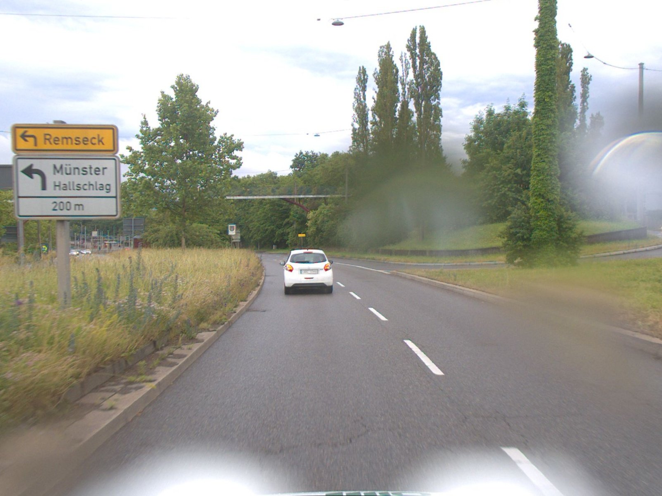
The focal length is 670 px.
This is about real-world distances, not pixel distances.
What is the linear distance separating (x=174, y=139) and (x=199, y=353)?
28.7 metres

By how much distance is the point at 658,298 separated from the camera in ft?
47.5

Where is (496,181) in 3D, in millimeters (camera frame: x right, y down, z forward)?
(12706, -4893, 50945)

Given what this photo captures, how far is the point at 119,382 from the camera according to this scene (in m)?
7.36

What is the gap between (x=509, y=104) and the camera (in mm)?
60036

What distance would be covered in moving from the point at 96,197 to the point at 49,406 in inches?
136

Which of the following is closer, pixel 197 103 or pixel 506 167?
pixel 197 103

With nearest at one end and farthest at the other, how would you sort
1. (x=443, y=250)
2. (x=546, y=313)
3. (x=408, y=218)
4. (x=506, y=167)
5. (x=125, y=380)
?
(x=125, y=380) → (x=546, y=313) → (x=443, y=250) → (x=506, y=167) → (x=408, y=218)

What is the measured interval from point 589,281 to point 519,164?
33.7 m

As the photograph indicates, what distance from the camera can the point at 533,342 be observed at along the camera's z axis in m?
10.5

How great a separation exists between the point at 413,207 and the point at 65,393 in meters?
62.3

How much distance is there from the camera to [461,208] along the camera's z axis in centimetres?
5357

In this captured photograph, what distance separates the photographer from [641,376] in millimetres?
7955

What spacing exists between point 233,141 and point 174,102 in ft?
12.9

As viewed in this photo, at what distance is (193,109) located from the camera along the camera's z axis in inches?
1477

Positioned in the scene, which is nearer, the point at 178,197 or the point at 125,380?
the point at 125,380

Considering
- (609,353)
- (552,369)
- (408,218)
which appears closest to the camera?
(552,369)

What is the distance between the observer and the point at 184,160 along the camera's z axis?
3727 cm

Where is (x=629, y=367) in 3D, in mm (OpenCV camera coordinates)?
(3850, 1469, 8544)

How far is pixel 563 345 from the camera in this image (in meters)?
10.3

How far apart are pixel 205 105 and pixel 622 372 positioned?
34.2 meters

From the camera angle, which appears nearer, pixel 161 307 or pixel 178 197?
pixel 161 307

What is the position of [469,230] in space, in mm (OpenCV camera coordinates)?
(10487, -1242, 50314)
